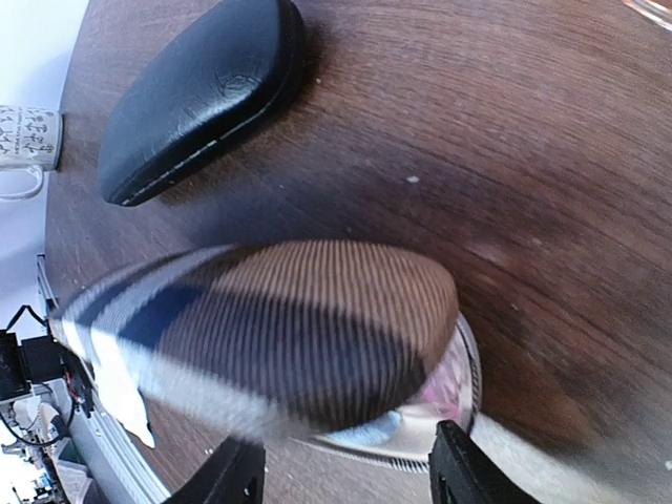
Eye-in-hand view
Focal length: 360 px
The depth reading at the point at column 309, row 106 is 130 mm.
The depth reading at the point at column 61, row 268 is 361 mm.
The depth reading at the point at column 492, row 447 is 99 mm.
